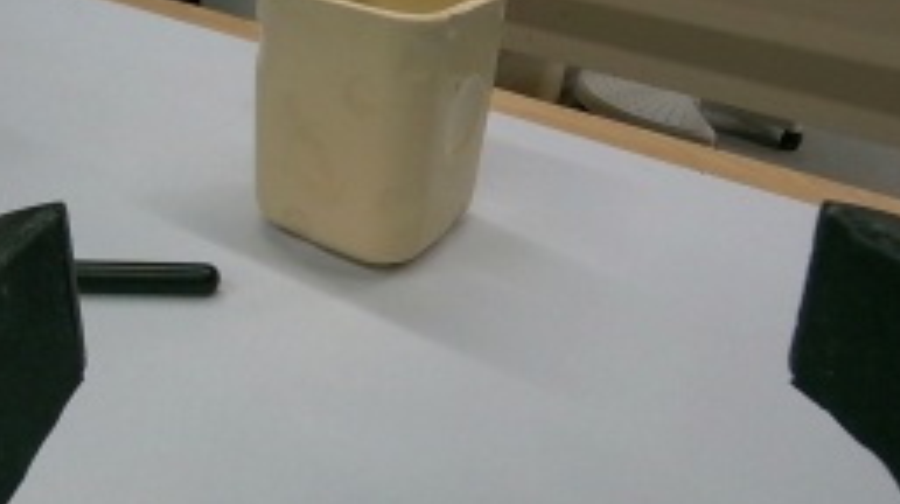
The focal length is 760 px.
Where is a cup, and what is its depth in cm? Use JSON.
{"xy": [383, 26], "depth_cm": 26.2}
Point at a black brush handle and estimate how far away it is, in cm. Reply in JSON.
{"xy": [106, 278], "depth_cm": 28.4}
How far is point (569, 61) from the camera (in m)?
1.556
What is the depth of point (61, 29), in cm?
56.5
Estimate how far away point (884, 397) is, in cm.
7.8
